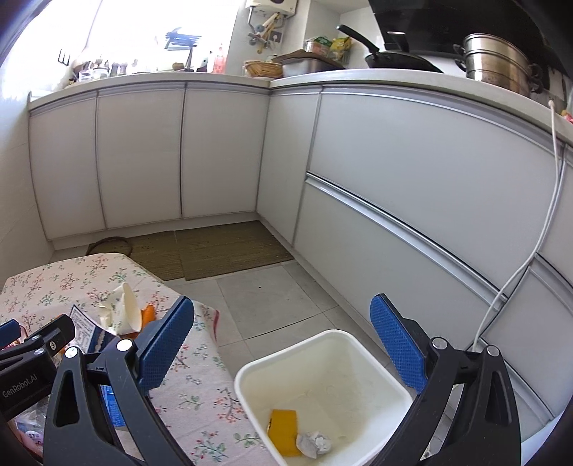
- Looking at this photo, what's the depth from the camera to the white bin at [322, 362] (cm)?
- 38.7 centimetres
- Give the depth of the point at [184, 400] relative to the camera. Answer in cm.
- 21.5 centimetres
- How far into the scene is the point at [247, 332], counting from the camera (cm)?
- 63.6 centimetres
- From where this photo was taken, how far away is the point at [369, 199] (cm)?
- 55.7 centimetres
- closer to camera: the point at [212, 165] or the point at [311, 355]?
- The point at [311, 355]
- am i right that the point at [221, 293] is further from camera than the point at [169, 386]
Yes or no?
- Yes
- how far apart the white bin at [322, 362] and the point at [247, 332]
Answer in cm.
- 31.5 centimetres
